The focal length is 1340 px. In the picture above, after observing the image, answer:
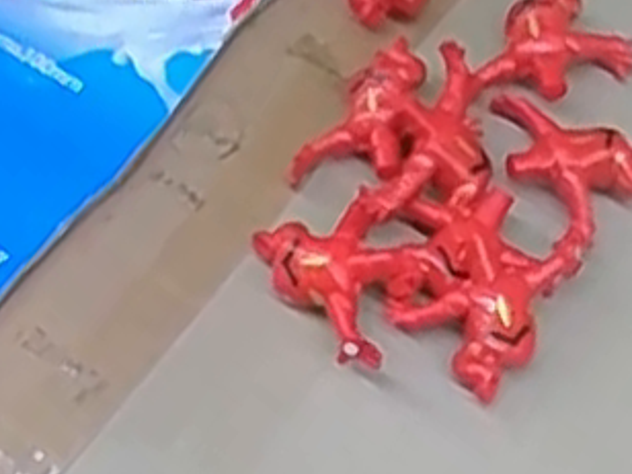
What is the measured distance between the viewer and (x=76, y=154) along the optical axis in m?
0.359

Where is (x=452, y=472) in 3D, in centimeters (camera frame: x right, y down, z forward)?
(3.2, 5.6, 31.2)

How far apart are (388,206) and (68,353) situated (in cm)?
8.8

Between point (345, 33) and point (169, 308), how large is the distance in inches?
3.78

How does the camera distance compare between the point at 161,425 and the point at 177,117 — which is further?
the point at 177,117

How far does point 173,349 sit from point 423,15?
120 millimetres

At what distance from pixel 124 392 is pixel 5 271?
45 millimetres

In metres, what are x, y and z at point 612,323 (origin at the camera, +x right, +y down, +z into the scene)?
(0.074, 0.021, 0.331)

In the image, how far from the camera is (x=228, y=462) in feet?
1.044

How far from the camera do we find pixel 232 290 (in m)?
0.341

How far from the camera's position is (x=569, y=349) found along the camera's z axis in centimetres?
32.8

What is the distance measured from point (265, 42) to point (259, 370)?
100 mm

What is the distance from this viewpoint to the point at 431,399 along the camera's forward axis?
32.1cm

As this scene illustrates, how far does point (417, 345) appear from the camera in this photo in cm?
32.6

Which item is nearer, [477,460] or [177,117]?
[477,460]

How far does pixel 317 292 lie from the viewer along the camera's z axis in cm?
32.5

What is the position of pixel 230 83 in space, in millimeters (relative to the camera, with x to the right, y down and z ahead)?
(-23, -42, 372)

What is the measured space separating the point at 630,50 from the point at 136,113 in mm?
135

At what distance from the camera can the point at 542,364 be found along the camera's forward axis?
32.5 cm

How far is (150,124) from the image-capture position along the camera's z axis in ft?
1.197
